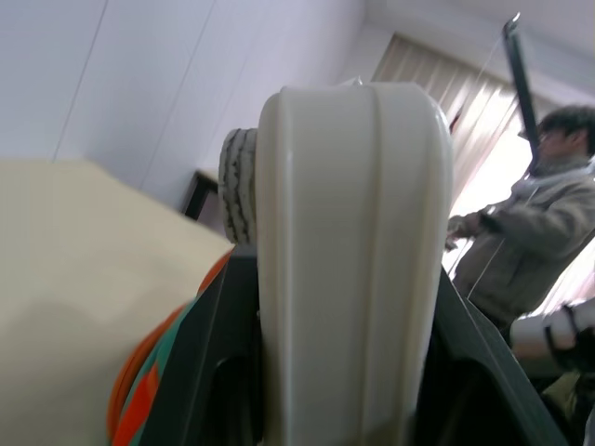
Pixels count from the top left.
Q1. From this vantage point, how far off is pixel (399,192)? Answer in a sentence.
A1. From where the picture was taken, pixel (399,192) is about 6.0 cm away.

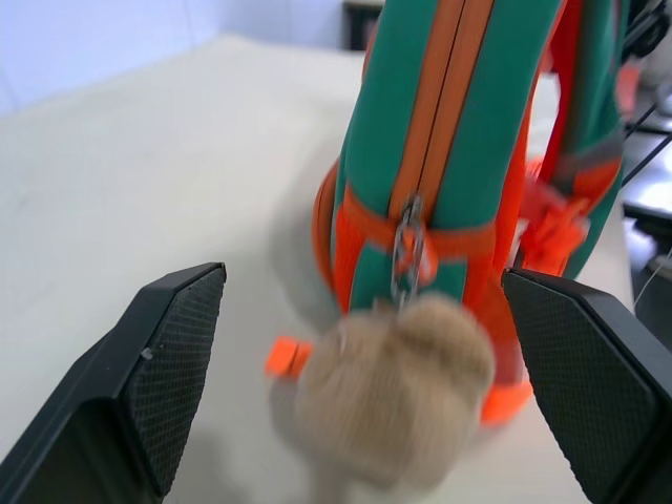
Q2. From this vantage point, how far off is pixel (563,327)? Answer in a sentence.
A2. From where the picture was taken, pixel (563,327) is about 7.8 cm away.

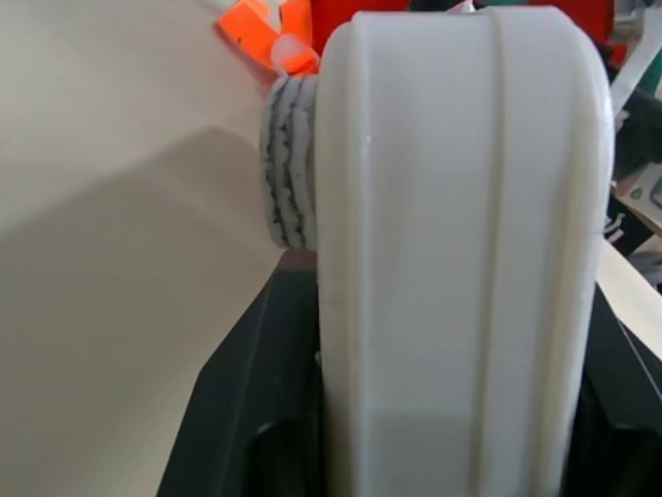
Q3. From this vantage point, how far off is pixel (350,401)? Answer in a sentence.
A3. From where the picture was taken, pixel (350,401) is about 6.1 cm away.

